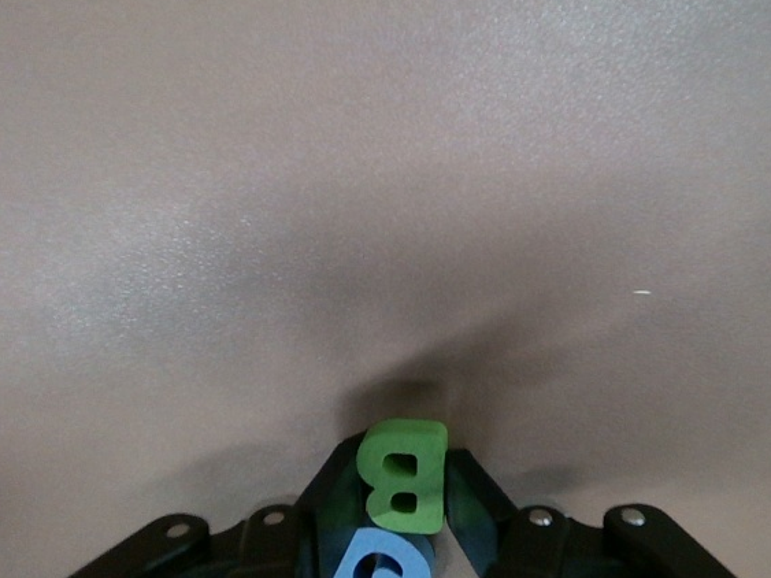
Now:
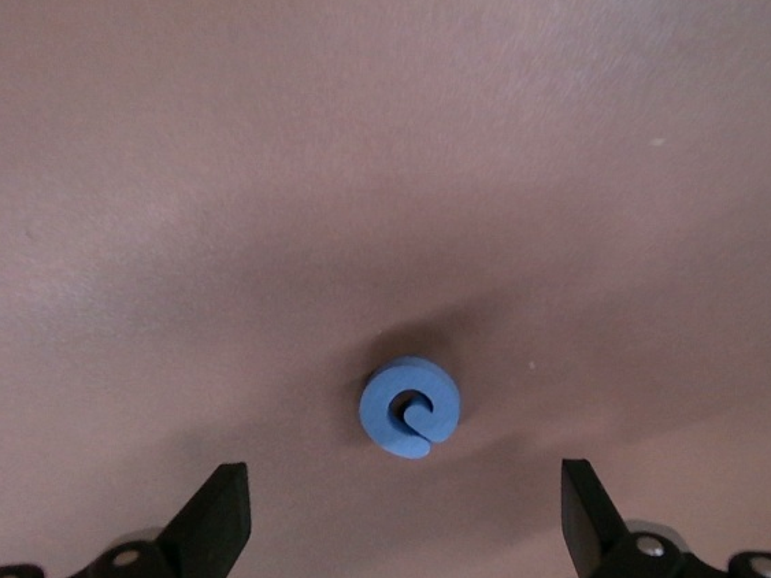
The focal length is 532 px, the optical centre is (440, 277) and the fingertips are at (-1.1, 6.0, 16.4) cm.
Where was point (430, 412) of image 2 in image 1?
[399, 577]
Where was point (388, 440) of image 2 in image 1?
out of view
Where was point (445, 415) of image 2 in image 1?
out of view
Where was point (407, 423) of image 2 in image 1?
out of view
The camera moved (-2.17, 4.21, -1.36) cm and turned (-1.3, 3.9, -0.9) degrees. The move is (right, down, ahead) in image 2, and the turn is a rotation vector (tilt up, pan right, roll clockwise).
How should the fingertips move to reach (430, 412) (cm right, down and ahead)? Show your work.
Match in image 1: (399, 577)
Lens distortion: small
With the camera's turn undone = (399, 577) rotated by (1.3, -3.9, 0.9) degrees = (358, 563)
Shift in y = 563 - 412 = 151 px
Pixels from centre = 563 - 277 = 286 px
Depth = (focal length * move down - pixels from centre * move ahead) / shift = (532 * 4.21 - 286 * (-1.36)) / 151 = (2239.72 - (-388.96)) / 151 = 2628.68 / 151 = 17.4 cm
Right of the camera = (x - centre x) * depth / focal length = (430 - 440) * 17.4 / 532 = -0.3 cm
Down from the camera = (y - centre y) * depth / focal length = (412 - 277) * 17.4 / 532 = 4.4 cm
From the fingertips = (right, down, depth) - fingertips = (-0.3, 4.4, 17.4) - (-1.1, 6.0, 16.4) = (0.8, -1.6, 1.0) cm
Would the fingertips close on that exact spot? maybe
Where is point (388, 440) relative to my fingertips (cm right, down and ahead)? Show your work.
Match in image 1: out of view, so can't triangulate
Depth by eye ≈ 17.1 cm
Right of the camera = (x - centre x) * depth / focal length = (388 - 440) * 17.1 / 532 = -1.7 cm
Down from the camera = (y - centre y) * depth / focal length = (440 - 277) * 17.1 / 532 = 5.2 cm
From the fingertips = (right, down, depth) - fingertips = (-1.7, 5.2, 17.1) - (-1.1, 6.0, 16.4) = (-0.6, -0.8, 0.7) cm
Would the fingertips close on that exact spot? maybe
